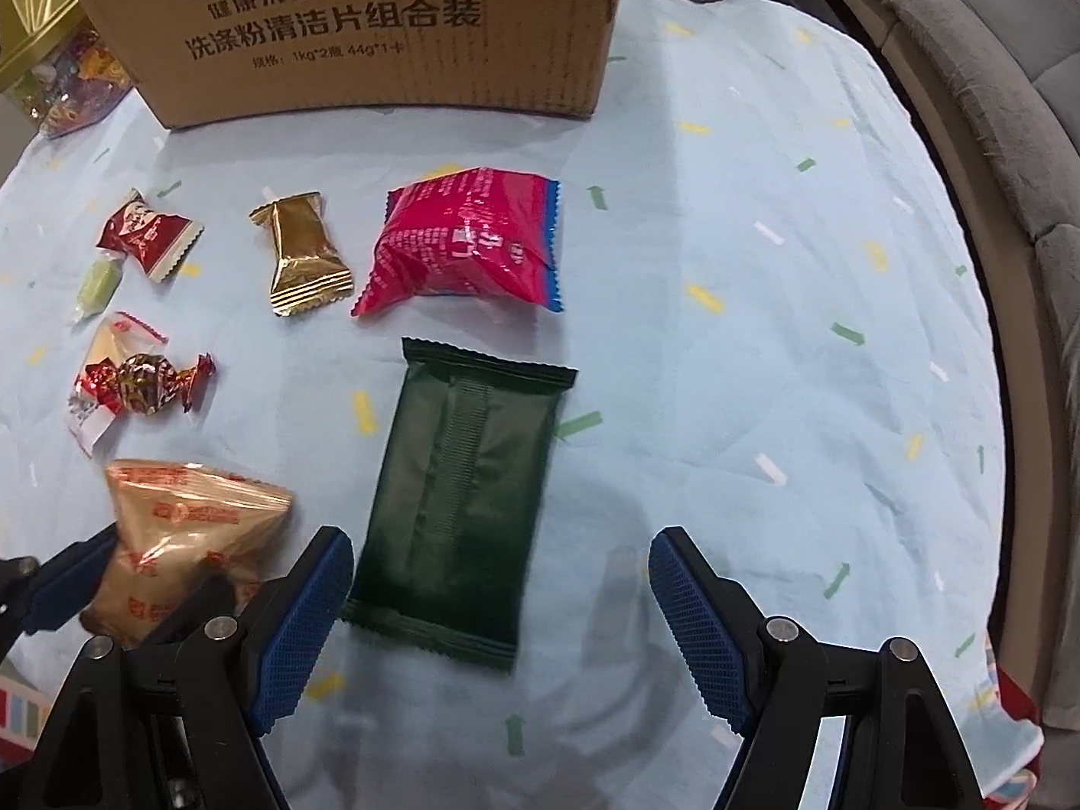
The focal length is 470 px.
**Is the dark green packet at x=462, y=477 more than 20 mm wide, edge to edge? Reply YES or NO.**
YES

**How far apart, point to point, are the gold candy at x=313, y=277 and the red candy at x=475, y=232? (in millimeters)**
~64 mm

